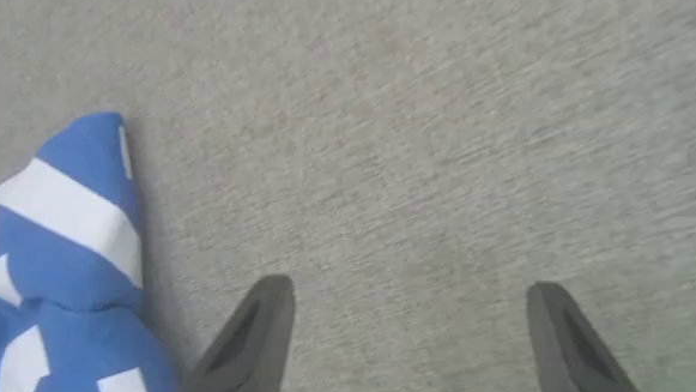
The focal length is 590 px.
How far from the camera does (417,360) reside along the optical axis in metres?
0.140

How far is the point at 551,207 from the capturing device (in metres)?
0.120

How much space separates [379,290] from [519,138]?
5.1cm

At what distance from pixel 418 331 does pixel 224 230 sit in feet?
0.227

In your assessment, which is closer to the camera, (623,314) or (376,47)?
(623,314)

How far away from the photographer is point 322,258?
0.156 m

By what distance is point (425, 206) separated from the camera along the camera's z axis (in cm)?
13.7

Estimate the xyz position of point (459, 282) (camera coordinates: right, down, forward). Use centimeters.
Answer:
(2.6, 2.0, 13.3)

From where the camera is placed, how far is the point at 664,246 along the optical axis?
10.8cm

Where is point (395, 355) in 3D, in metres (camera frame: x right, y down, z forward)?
(0.012, 0.040, 0.144)

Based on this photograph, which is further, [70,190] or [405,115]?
[70,190]

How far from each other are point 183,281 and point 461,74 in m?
0.111

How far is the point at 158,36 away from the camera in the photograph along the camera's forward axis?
19.6cm

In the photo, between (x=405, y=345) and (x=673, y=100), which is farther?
(x=405, y=345)

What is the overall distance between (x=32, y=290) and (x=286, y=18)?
0.117 m

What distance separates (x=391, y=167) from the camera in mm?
143

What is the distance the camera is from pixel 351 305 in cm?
15.1

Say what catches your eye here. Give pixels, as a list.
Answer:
- garment (5, 374)
